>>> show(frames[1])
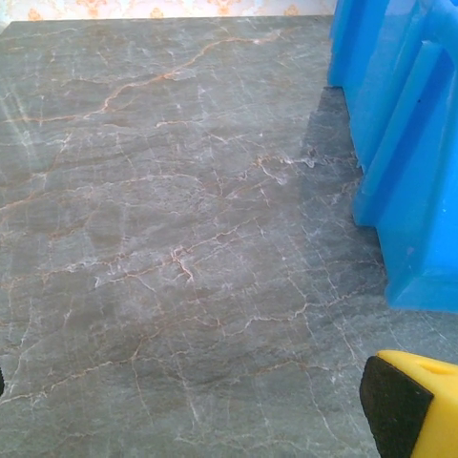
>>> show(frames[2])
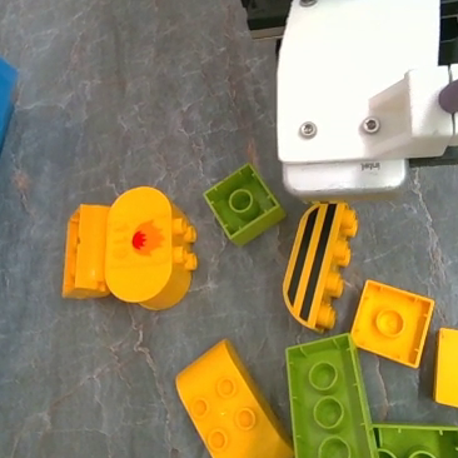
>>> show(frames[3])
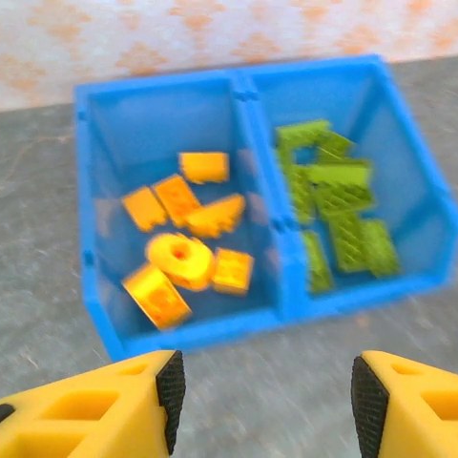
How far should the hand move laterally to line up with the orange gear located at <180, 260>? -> left 8 cm
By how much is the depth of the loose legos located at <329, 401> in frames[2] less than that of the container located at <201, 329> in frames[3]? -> 10 cm
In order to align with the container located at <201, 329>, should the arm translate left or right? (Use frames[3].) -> left
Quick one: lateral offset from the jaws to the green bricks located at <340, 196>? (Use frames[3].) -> right 8 cm
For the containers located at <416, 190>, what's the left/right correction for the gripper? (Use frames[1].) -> right 9 cm
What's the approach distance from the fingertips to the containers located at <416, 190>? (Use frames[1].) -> 7 cm
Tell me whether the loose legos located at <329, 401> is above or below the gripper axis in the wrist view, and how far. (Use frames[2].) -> down 11 cm
